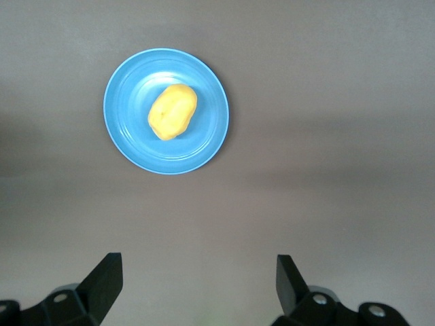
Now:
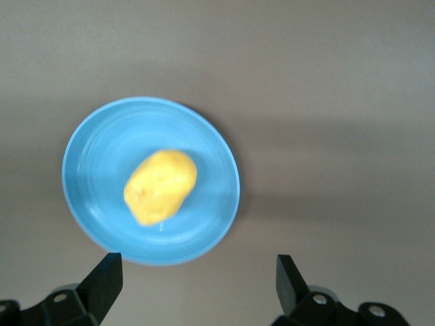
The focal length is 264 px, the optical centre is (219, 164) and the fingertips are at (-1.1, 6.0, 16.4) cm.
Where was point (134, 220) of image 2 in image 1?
[157, 136]
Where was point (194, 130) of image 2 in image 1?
[192, 70]
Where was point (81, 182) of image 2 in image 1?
[116, 114]
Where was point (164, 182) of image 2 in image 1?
[175, 103]
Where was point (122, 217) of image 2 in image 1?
[147, 138]
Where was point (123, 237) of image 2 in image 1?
[149, 155]
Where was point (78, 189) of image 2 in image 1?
[114, 119]
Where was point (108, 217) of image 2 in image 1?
[136, 139]
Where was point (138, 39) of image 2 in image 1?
[146, 9]
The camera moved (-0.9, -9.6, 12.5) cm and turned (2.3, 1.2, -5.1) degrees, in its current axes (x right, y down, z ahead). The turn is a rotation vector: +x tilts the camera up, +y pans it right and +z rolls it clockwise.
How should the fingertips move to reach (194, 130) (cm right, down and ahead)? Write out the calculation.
Same point in image 1: (192, 70)
Lens distortion: small
With the camera's turn undone = (192, 70) rotated by (-2.3, -1.2, 5.1) degrees = (195, 79)
Parallax in y = 79 - 130 = -51 px
Pixels from centre = 79 - 164 = -85 px
Depth = (focal length * move down - pixels from centre * move ahead) / parallax = (264 * (-9.6) - (-85) * 12.5) / (-51) = (-2534.4 - (-1062.5)) / (-51) = -1471.9 / (-51) = 28.9 cm
Right of the camera = (x - centre x) * depth / focal length = (194 - 219) * 28.9 / 264 = -2.7 cm
Down from the camera = (y - centre y) * depth / focal length = (130 - 164) * 28.9 / 264 = -3.7 cm
From the fingertips = (right, down, depth) - fingertips = (-2.7, -3.7, 28.9) - (-1.1, 6.0, 16.4) = (-1.6, -9.7, 12.5) cm
Would the fingertips close on that exact spot? no
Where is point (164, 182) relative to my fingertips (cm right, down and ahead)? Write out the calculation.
Same point in image 1: (175, 103)
Lens distortion: small
With the camera's turn undone = (175, 103) rotated by (-2.3, -1.2, 5.1) degrees = (175, 110)
Parallax in y = 110 - 182 = -72 px
Pixels from centre = 110 - 164 = -54 px
Depth = (focal length * move down - pixels from centre * move ahead) / parallax = (264 * (-9.6) - (-54) * 12.5) / (-72) = (-2534.4 - (-675)) / (-72) = -1859.4 / (-72) = 25.8 cm
Right of the camera = (x - centre x) * depth / focal length = (164 - 219) * 25.8 / 264 = -5.4 cm
Down from the camera = (y - centre y) * depth / focal length = (182 - 164) * 25.8 / 264 = 1.8 cm
From the fingertips = (right, down, depth) - fingertips = (-5.4, 1.8, 25.8) - (-1.1, 6.0, 16.4) = (-4.3, -4.2, 9.4) cm
Would the fingertips close on that exact spot? no
